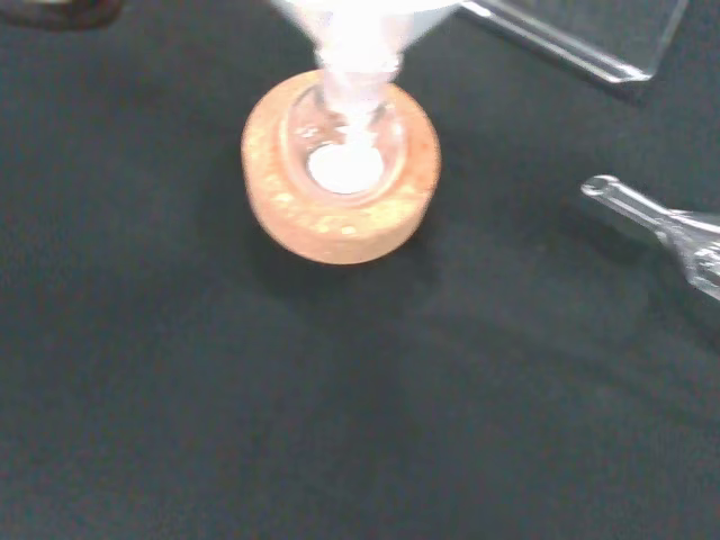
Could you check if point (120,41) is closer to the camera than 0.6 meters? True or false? True
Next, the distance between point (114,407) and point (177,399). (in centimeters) 2 centimeters
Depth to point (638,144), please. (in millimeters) 333 millimeters
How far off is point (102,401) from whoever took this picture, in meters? 0.26 meters
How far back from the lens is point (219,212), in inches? 11 inches
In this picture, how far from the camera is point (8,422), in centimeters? 25 centimeters
